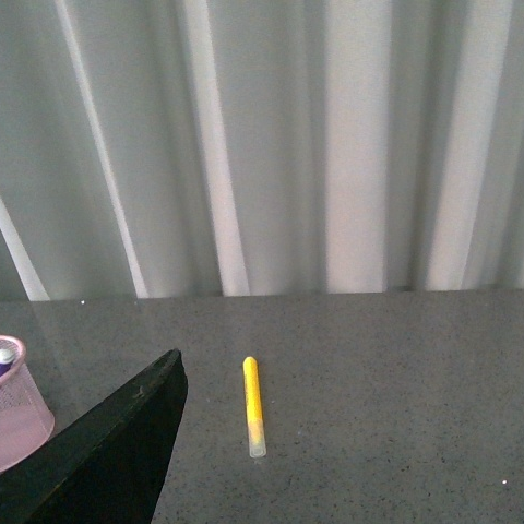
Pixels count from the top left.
### After flipping this image so top swaps with bottom, is the purple pen seen at (3, 357) on the left or right?
Left.

### If a reach ended at the yellow pen seen at (252, 399) instead of the purple pen seen at (3, 357), which way must the arm go to fix it, left or right?
Left.

